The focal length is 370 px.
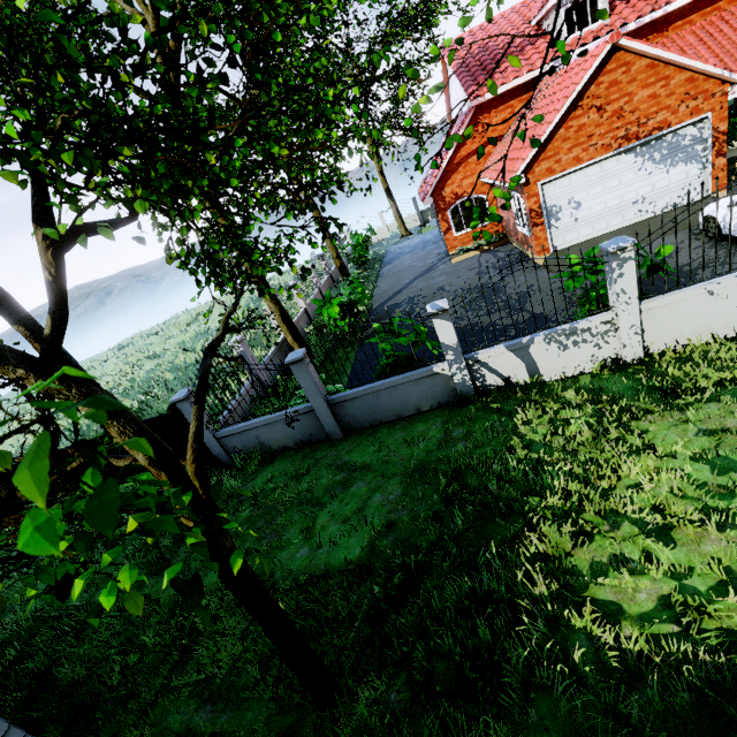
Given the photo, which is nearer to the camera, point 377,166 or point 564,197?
point 564,197

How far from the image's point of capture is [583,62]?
452 inches

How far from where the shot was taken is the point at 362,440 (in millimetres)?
8547

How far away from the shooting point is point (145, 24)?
10.6 meters

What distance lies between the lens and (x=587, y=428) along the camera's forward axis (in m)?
6.05

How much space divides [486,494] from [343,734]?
135 inches

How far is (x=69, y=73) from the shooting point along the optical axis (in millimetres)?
1639

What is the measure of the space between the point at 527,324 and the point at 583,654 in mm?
8375

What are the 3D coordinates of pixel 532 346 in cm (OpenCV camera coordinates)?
(338, -46, 759)

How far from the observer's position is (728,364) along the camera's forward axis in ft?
20.2

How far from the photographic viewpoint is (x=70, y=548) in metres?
1.19

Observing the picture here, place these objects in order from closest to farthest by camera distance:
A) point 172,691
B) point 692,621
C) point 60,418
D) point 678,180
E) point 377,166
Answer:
point 692,621 → point 172,691 → point 678,180 → point 60,418 → point 377,166

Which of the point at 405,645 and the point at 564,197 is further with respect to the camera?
the point at 564,197

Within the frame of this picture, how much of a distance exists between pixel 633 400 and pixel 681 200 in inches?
428

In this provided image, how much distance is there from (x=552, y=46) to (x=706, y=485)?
525cm

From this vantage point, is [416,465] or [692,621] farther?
[416,465]

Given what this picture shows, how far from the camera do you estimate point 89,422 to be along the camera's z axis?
57.6 feet

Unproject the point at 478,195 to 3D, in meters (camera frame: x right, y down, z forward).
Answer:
(5.49, -8.66, 18.41)

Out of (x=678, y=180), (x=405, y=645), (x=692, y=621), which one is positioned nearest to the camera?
(x=692, y=621)

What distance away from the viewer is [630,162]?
12.3 metres

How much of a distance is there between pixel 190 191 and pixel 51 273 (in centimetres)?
101

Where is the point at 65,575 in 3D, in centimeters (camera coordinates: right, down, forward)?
(-87, 59, 105)

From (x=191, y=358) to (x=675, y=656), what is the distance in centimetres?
2359
